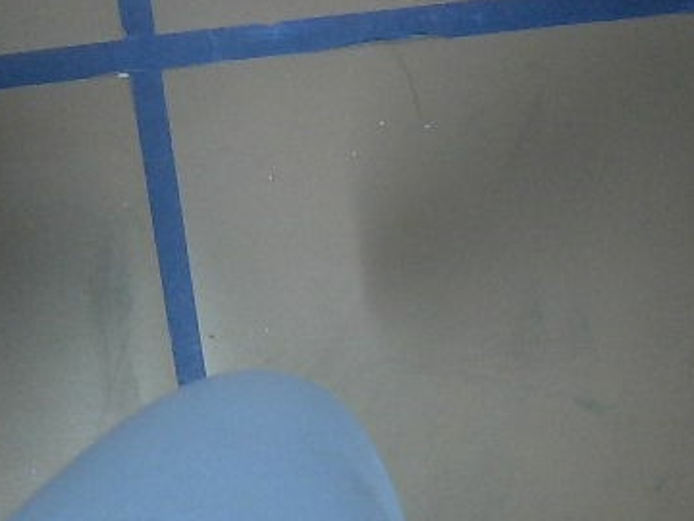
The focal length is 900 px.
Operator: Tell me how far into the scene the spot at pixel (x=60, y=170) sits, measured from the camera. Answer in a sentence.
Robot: From the viewpoint of this photo, the spot at pixel (x=60, y=170) is 11.2 inches away.
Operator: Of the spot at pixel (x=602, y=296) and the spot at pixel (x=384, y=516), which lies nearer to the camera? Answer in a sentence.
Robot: The nearer to the camera, of the spot at pixel (x=602, y=296) and the spot at pixel (x=384, y=516), is the spot at pixel (x=384, y=516).
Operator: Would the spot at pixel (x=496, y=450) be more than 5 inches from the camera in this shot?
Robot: yes
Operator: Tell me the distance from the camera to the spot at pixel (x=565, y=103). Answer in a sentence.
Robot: In camera coordinates, the spot at pixel (x=565, y=103) has a depth of 10.6 inches.
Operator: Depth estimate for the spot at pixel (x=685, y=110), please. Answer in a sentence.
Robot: From the viewpoint of this photo, the spot at pixel (x=685, y=110) is 10.5 inches away.
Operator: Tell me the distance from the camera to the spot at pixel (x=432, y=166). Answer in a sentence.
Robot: The camera is separated from the spot at pixel (x=432, y=166) by 10.9 inches.
